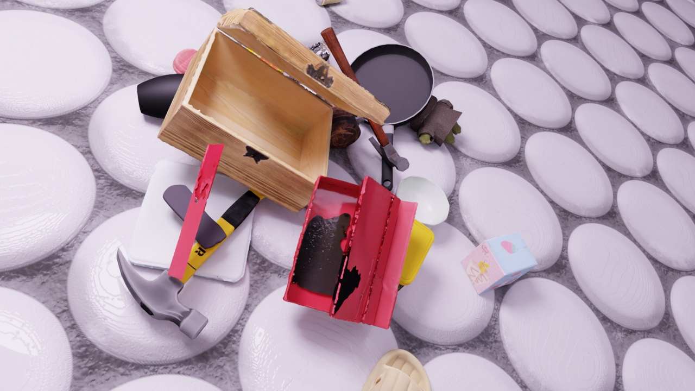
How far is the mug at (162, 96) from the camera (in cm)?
94.4
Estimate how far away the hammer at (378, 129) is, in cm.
96.9
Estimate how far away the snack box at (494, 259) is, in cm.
98.5
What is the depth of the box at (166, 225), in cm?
84.5
